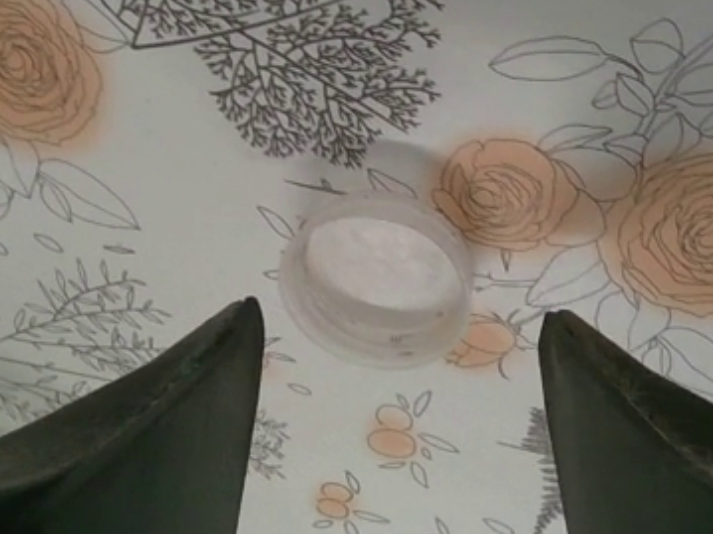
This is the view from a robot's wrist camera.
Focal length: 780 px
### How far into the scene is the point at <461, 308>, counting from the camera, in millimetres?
Close to 174 mm.

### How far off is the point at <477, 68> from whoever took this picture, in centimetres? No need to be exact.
Close to 14 cm.

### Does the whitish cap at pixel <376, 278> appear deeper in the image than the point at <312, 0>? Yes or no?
Yes

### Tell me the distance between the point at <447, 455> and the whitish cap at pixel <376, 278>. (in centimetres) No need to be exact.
approx 6 cm

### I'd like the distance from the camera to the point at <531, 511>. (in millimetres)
Its depth is about 212 mm.

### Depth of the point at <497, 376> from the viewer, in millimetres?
Approximately 186 mm.

